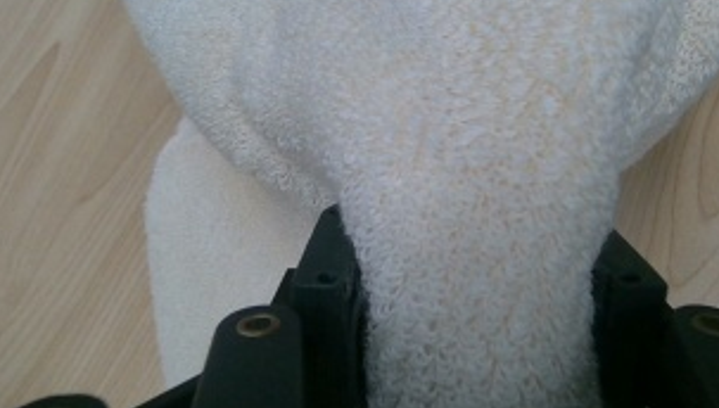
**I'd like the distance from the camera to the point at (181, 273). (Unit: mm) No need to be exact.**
Approximately 203 mm.

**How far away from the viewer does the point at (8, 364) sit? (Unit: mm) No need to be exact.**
Approximately 217 mm.

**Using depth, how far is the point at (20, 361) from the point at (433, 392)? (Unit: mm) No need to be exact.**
Approximately 207 mm.

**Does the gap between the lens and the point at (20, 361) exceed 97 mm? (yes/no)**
Yes.

